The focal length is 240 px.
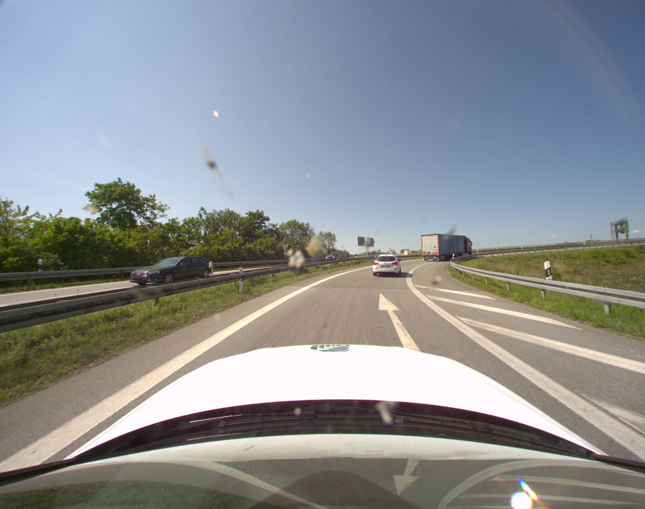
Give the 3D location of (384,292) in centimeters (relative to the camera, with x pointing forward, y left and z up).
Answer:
(968, -232, -154)

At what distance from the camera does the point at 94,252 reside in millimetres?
15139

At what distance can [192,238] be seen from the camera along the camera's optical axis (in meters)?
26.9

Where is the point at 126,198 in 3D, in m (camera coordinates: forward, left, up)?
(23.08, 19.22, 5.17)

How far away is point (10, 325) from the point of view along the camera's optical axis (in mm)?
3564

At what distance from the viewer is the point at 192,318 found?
558 centimetres

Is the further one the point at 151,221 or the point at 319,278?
the point at 151,221

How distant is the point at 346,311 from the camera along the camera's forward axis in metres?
6.45

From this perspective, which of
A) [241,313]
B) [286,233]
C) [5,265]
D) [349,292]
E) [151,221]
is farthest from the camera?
[286,233]

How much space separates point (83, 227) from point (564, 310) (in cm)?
2339

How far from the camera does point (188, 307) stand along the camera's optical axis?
6.37m

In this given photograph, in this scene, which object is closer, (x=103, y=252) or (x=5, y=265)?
(x=5, y=265)

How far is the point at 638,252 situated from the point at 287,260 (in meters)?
66.8

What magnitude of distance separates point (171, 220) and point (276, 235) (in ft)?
62.9

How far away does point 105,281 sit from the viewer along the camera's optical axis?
13548mm

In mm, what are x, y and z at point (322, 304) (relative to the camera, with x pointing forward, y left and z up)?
(7361, 153, -1541)

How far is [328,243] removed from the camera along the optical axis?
6230 centimetres

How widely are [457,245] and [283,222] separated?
115 ft

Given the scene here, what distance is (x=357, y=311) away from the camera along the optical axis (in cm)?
644

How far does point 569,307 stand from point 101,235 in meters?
23.1

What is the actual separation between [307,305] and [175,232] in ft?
99.2

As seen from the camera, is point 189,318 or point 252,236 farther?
point 252,236

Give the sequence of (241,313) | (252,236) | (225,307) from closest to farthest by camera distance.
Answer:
(241,313), (225,307), (252,236)
